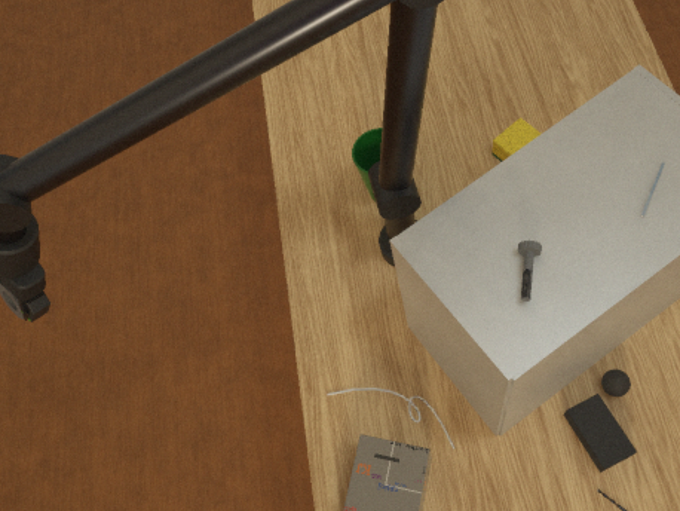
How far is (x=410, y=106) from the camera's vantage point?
0.733 meters

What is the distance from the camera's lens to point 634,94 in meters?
0.791

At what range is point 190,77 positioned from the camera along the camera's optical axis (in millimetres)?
637

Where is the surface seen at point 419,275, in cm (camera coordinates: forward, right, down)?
(73.8, 8.5, 2.2)

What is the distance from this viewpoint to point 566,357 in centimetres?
76.0

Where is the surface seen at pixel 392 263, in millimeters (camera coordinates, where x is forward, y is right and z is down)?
(1052, 81, 13)

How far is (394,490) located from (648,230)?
432 millimetres

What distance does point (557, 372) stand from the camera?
804mm

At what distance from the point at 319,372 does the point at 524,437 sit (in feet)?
0.983

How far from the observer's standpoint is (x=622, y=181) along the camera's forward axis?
2.451 ft

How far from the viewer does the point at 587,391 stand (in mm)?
940

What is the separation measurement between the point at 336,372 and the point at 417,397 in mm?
125

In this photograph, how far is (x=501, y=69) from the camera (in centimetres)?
119.1

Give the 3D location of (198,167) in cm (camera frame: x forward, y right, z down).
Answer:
(209.5, -43.1, -26.8)

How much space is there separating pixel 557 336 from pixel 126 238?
1587mm

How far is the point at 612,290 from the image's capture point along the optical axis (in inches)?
27.48
